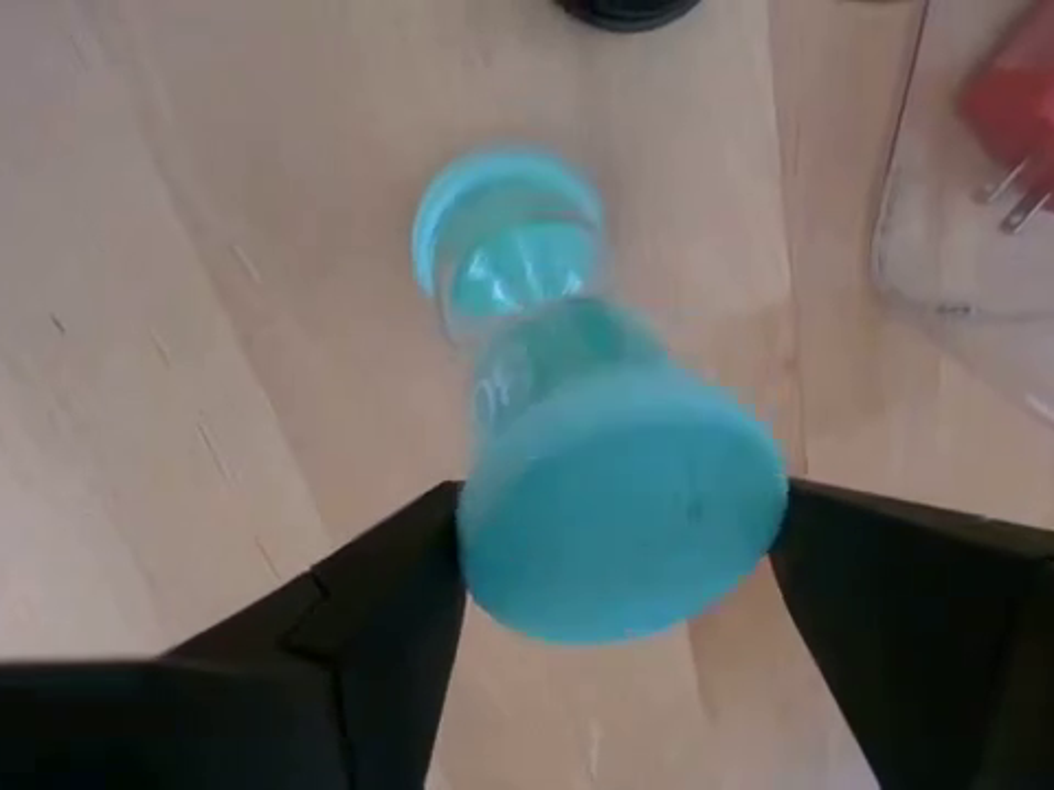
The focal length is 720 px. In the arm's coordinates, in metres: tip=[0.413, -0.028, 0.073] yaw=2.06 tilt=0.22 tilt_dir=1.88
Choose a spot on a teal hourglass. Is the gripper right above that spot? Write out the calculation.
Teal hourglass: at (574, 429)
Going straight down, the gripper lands at: (630, 517)
Gap right in the image ≈ -0.013 m
Gap up in the image ≈ 0.023 m
Image right, in the arm's axes = (cos(yaw), sin(yaw)) = (cos(2.06), sin(2.06)) = (-0.470, 0.883)
Image up, in the arm's axes = (-sin(yaw), cos(yaw)) = (-0.883, -0.470)
Move = gap right · image right + gap up · image up = -0.013 · (-0.470, 0.883) + 0.023 · (-0.883, -0.470) = (-0.014, -0.022) m
Goal = tip + move = (0.413, -0.028) + (-0.014, -0.022) = (0.399, -0.050) m
Distance to move = √((-0.014)² + (-0.022)²) = 0.026 m
Lined up (within 0.02 m)? 0.026 ≥ 0.02, so no
